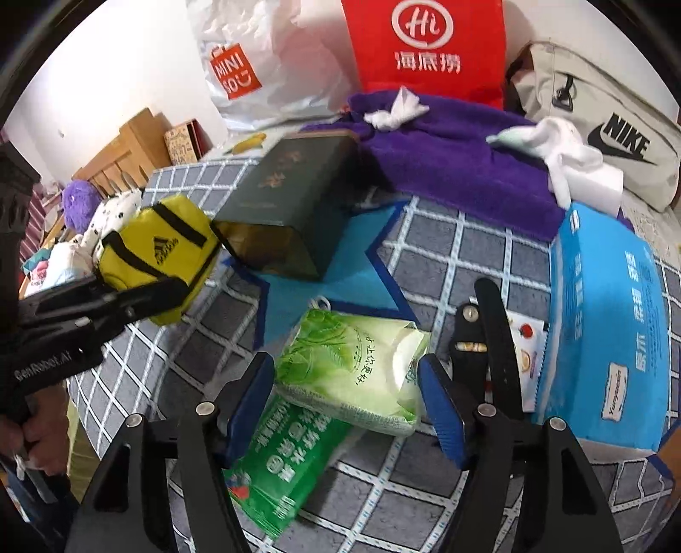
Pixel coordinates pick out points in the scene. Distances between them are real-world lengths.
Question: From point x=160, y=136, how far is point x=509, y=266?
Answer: Around 996 mm.

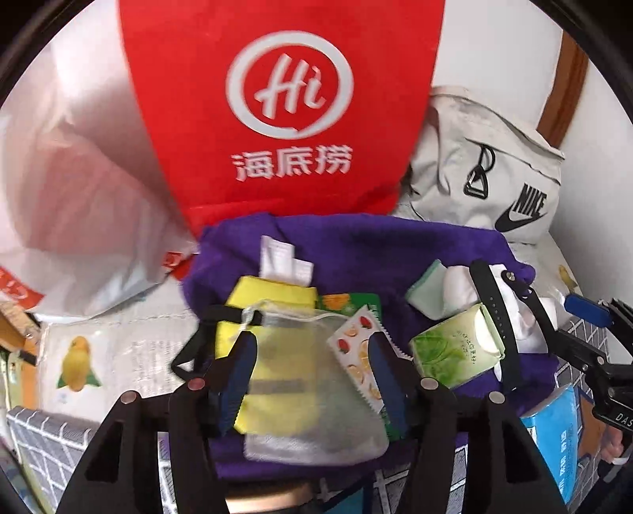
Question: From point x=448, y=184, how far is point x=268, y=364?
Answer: Around 255 mm.

